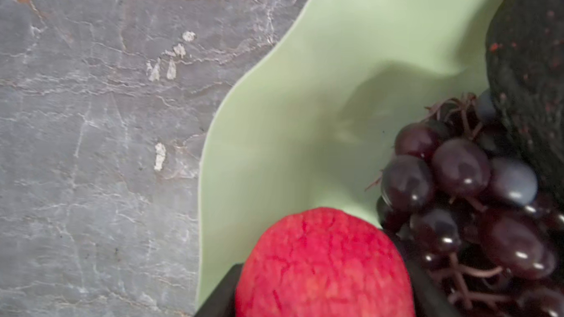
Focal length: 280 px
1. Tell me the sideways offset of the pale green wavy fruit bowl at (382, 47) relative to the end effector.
right 2.9 cm
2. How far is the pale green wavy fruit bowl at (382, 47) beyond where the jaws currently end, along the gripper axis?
6.0 cm
